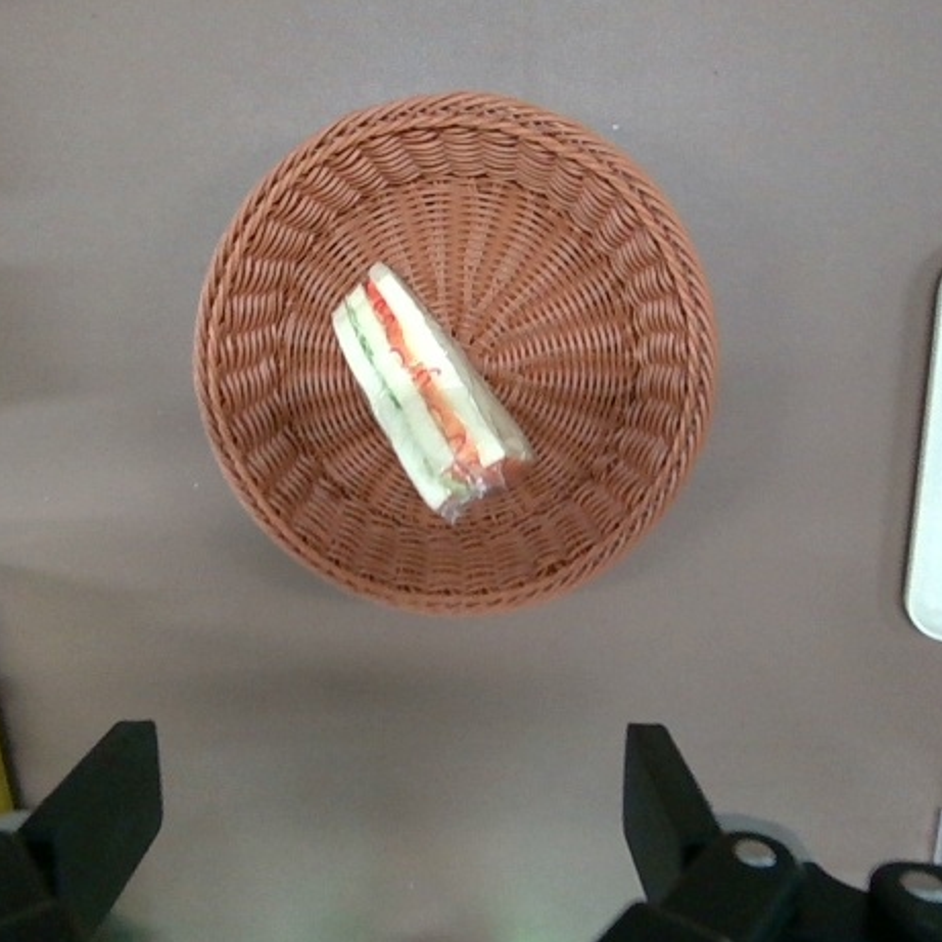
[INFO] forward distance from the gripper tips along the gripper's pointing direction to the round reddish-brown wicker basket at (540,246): 13 inches.
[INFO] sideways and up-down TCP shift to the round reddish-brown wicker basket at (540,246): 2 inches right / 5 inches up.
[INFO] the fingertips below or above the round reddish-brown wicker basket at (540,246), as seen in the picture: Below.
